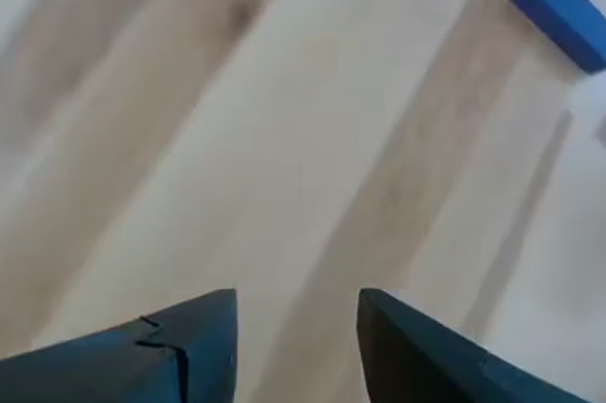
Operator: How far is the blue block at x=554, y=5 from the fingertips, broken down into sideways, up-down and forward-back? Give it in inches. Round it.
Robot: Right by 6 inches; up by 3 inches; forward by 9 inches.
